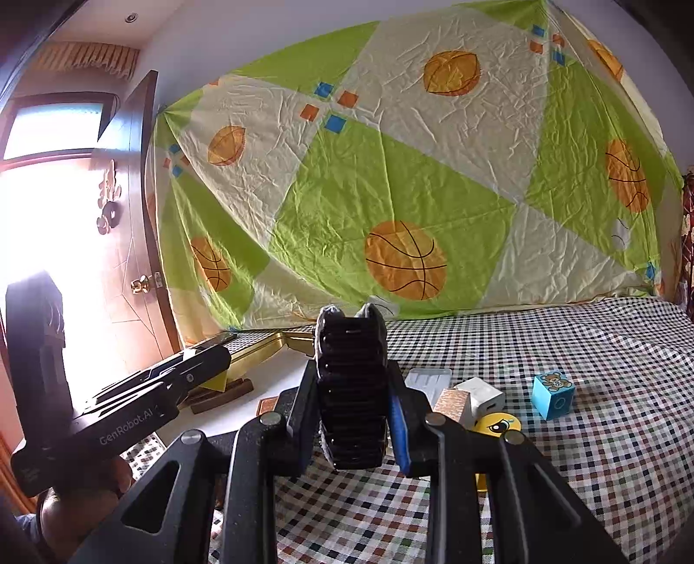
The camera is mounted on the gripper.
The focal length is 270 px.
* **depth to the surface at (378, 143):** 0.45 meters
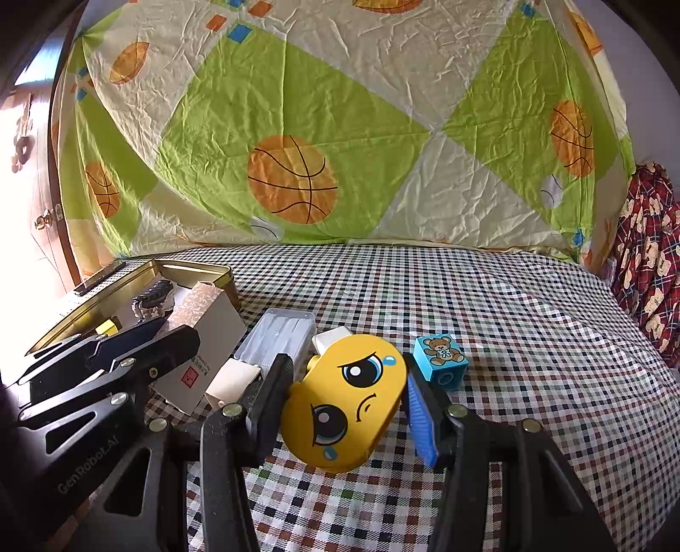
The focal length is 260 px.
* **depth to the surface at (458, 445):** 0.06 meters
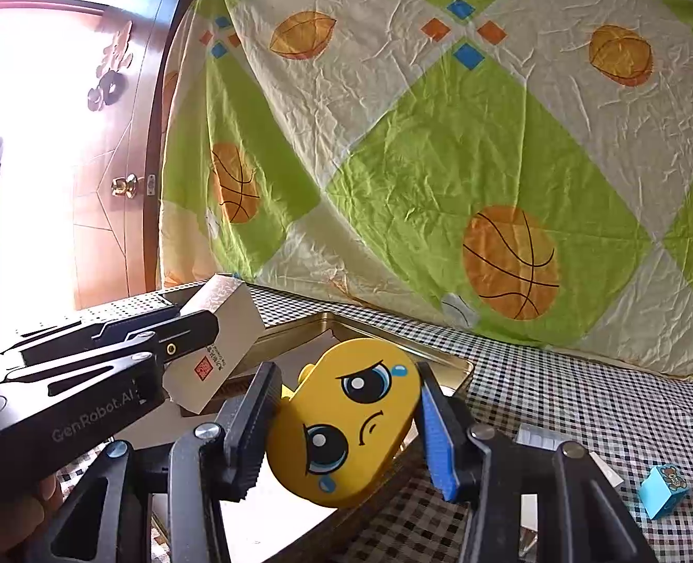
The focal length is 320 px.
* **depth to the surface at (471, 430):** 0.07 meters
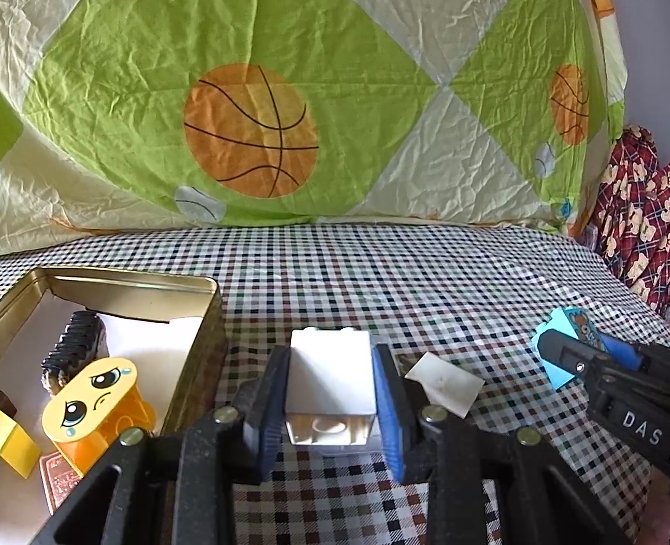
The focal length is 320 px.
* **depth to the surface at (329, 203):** 0.40 meters
